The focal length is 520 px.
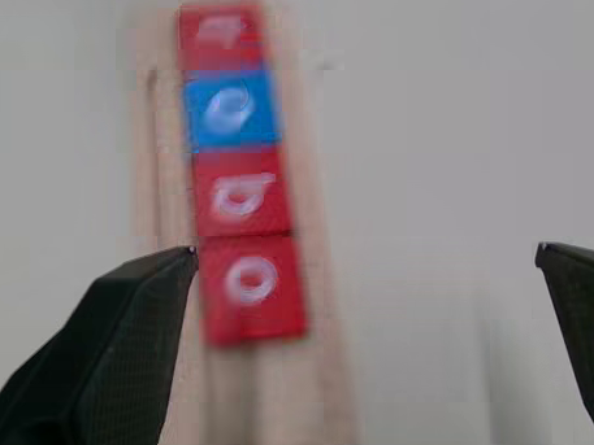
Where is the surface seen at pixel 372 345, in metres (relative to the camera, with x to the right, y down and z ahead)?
(0.023, 0.038, 0.158)

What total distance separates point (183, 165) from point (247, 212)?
1.10 inches

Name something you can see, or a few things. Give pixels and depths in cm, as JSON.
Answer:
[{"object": "blocks", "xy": [233, 170], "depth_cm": 16.9}]

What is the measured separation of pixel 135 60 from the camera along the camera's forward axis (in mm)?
185

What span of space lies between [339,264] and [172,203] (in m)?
0.057

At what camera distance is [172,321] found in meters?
0.090

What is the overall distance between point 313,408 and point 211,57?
124mm

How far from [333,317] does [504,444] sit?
0.063 meters

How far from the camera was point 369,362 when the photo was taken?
0.157 meters

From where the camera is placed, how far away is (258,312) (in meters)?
0.156

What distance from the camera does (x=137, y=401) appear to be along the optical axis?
0.073m

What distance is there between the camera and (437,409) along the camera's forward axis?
0.153 metres

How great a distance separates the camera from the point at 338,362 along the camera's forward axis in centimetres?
15.4

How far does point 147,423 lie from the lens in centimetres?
7.7

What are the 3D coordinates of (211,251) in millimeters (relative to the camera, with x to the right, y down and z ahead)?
(-26, 9, 160)
